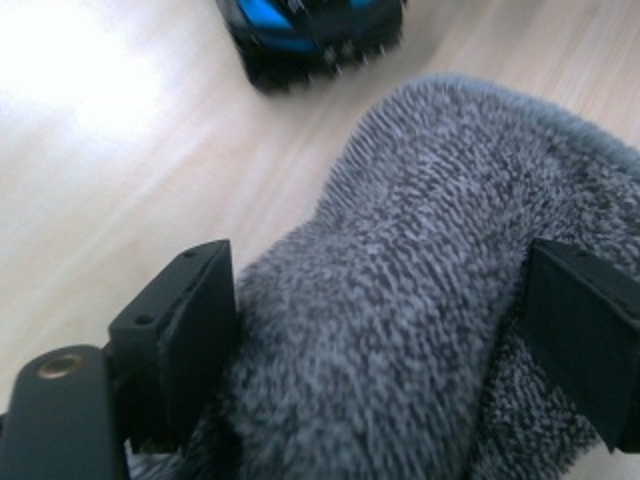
Between the point at (121, 293) and the point at (351, 303), what's closest to the camera?
point at (351, 303)
What's the depth to the point at (357, 107) in mm? Roughly is fine.
165
From this vantage point, how far off is the point at (69, 205) in mm? Roughly is fine.
165
Which of the two, the point at (319, 77) or the point at (439, 251), is further from the camera?
point at (319, 77)
is the camera less than 290 mm away from the point at (111, 109)
Yes or no?
Yes
